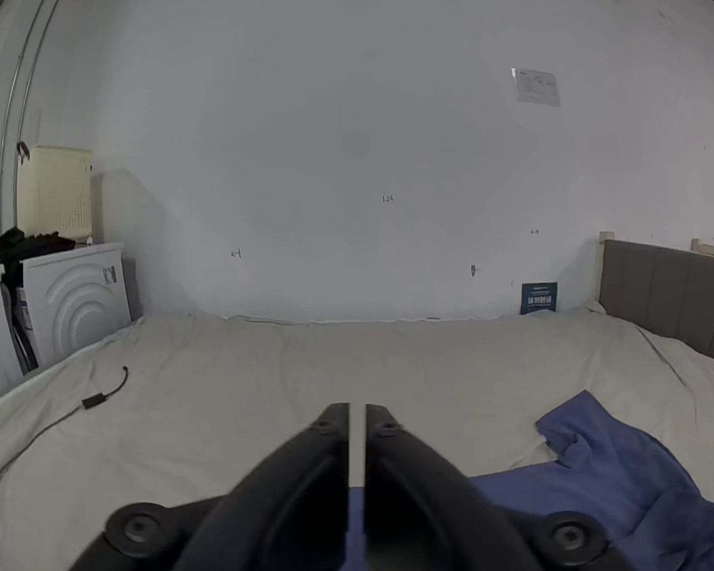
What distance separates point (523, 179) from the camera, in inches? Leave out the unit.
41.5
What distance separates point (310, 119) from the camera, in inches? Leave out the unit.
42.6
What distance separates point (417, 307) from the camera, in inches? Leave out the unit.
47.1
What distance separates point (497, 93) from the camera, in inches? Leave out the unit.
38.8
What distance separates point (485, 156) from the camera, in inches? Leave out the unit.
41.4
